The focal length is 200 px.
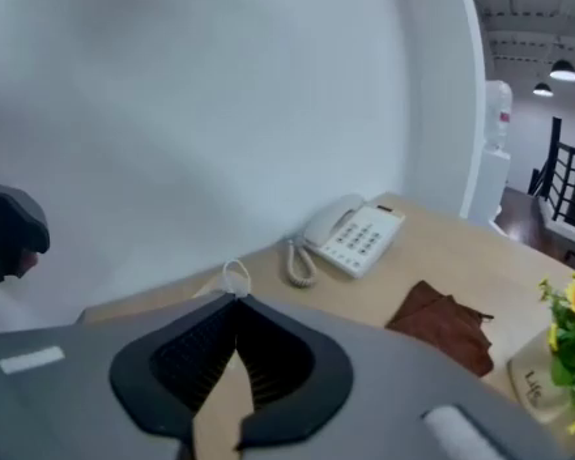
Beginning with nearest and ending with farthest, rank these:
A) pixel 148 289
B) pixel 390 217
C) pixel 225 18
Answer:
pixel 225 18 < pixel 148 289 < pixel 390 217

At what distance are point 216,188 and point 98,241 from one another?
9.73 inches

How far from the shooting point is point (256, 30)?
0.264 metres

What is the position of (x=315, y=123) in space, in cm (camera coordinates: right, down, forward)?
(7.5, -24.7, 43.2)

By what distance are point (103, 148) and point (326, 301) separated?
0.458m

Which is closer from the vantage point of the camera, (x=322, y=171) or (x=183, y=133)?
(x=183, y=133)

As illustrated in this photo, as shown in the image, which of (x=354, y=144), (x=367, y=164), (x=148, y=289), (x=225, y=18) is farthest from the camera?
(x=367, y=164)

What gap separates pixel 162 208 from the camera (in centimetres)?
30.8

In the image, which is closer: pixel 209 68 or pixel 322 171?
pixel 209 68

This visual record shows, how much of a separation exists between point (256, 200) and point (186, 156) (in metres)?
0.178

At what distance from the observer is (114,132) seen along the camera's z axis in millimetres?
208

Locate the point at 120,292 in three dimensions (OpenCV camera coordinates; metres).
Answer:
(-0.336, 0.145, 0.318)

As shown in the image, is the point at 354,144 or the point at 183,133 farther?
the point at 354,144

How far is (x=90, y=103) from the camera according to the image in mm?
166

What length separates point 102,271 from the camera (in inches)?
10.98

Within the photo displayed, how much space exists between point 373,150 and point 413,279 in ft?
1.371

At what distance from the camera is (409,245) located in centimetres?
47.3

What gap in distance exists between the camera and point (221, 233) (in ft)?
1.323

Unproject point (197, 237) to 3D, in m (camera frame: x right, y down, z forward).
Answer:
(-0.179, 0.018, 0.374)

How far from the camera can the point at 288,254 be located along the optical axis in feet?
1.471

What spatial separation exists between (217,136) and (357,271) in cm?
36.2

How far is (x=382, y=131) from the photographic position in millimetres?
609

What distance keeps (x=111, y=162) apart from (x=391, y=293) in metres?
0.538
